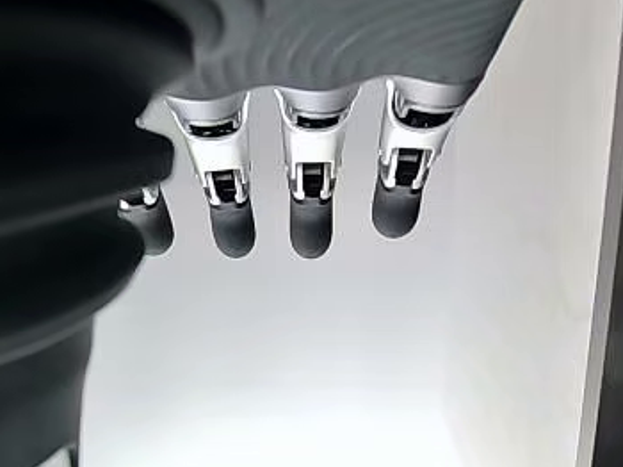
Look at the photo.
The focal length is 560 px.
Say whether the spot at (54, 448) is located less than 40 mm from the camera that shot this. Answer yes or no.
No.

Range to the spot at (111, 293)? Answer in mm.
69 mm.

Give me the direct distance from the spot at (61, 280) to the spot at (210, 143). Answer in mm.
106 mm.

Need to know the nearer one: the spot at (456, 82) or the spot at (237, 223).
The spot at (456, 82).

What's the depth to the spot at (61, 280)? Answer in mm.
60 mm.

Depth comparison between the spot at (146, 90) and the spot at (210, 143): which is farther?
The spot at (210, 143).

